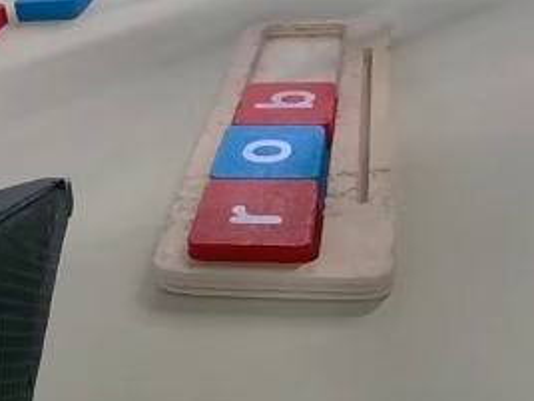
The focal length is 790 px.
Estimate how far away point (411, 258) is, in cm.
20.8
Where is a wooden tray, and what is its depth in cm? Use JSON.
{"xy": [351, 268], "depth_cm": 19.0}
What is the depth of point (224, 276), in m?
0.195
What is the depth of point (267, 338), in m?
0.187
